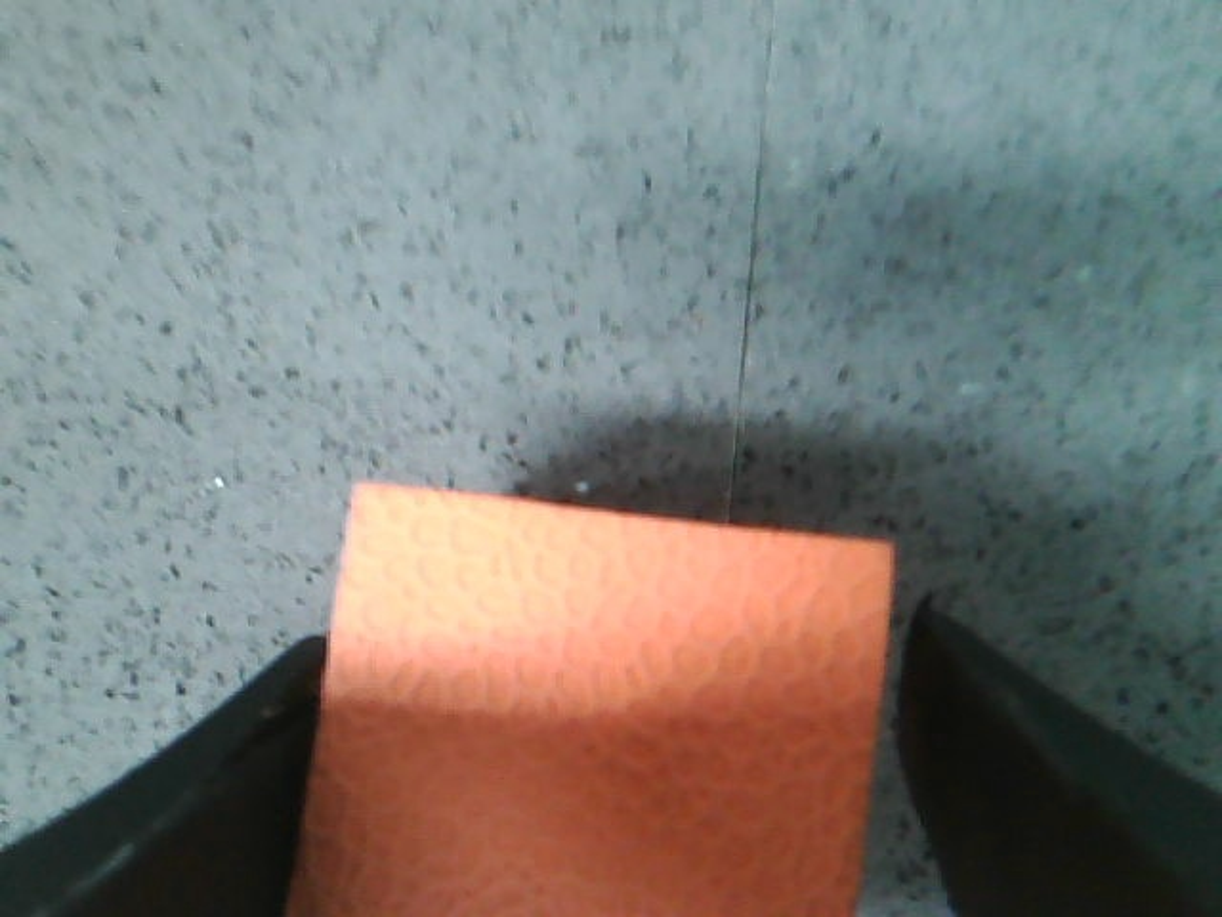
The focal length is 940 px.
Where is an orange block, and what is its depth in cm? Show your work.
Position in the image: (592, 711)
Edge pixels: (323, 698), (871, 759)
Apparent span = sqrt((871 - 323)**2 + (759 - 698)**2) = 551 px
True span ~ 5.6 cm
Distance = focal length * true span / apparent span = 940 * 5.6 / 551 = 9.6 cm
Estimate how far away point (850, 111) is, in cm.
17.3
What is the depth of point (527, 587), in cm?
10.0
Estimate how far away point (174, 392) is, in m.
0.177
